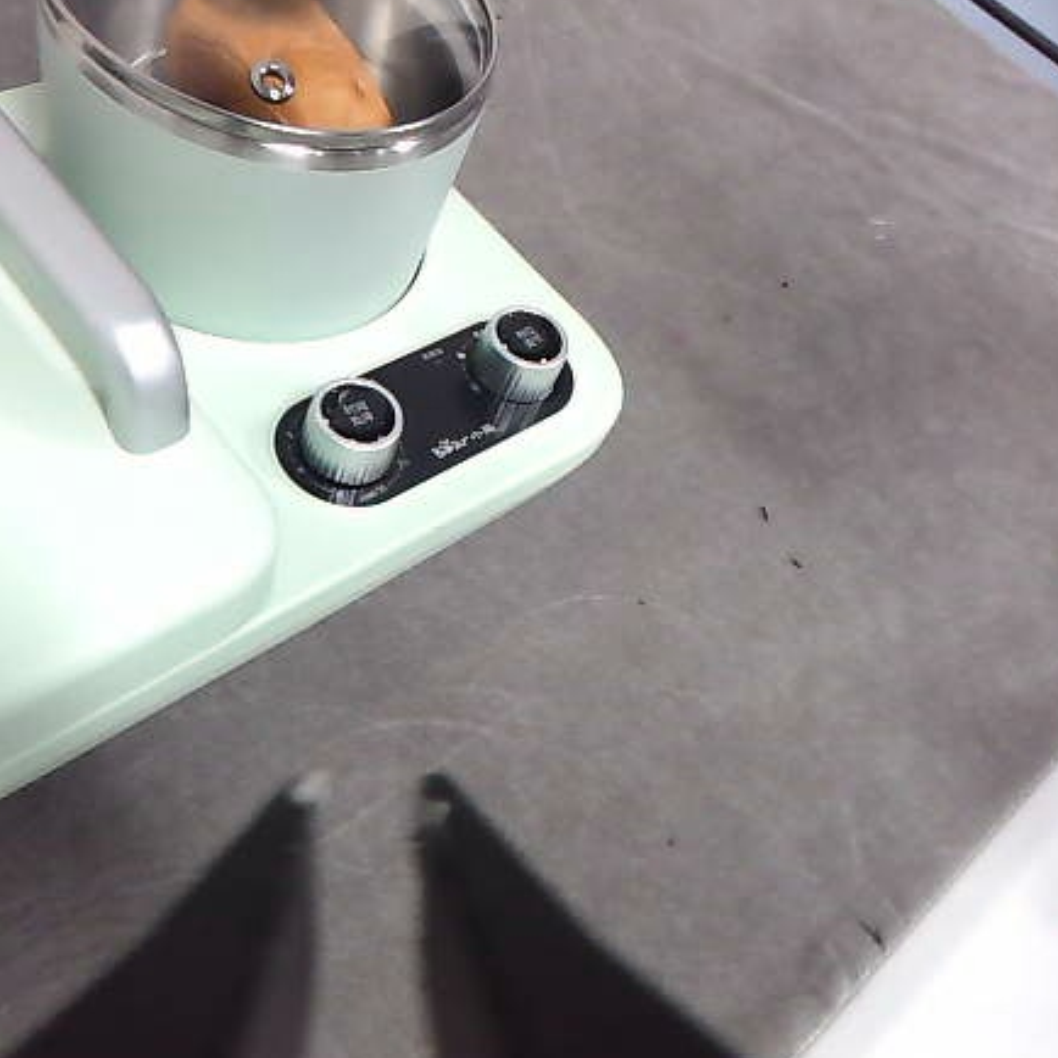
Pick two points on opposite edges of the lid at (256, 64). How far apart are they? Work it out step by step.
Real span ≈ 14.6 cm
Edges: (76, 64), (491, 64)
Span in the image = 491 - 76 = 415 px
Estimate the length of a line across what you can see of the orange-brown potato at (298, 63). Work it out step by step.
Real span ≈ 7.4 cm
Edges: (174, 16), (384, 96)
Span in the image = √((384 - 174)² + (96 - 16)²) = 225 px
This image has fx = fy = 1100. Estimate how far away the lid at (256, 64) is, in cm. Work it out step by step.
Distance from the camera = focal length · real span / span in the image = 1100 · 14.6 / 415 = 38.7 cm
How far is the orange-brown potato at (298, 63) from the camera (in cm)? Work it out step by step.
Distance from the camera = focal length · real span / span in the image = 1100 · 7.4 / 225 = 36.2 cm
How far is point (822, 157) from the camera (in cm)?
67.5
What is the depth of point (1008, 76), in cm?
78.9
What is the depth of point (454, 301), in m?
0.45
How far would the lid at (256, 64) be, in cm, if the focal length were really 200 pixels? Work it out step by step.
Distance from the camera = focal length · real span / span in the image = 200 · 14.6 / 415 = 7.0 cm
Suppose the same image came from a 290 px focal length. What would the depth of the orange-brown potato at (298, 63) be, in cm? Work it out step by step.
Distance from the camera = focal length · real span / span in the image = 290 · 7.4 / 225 = 9.5 cm
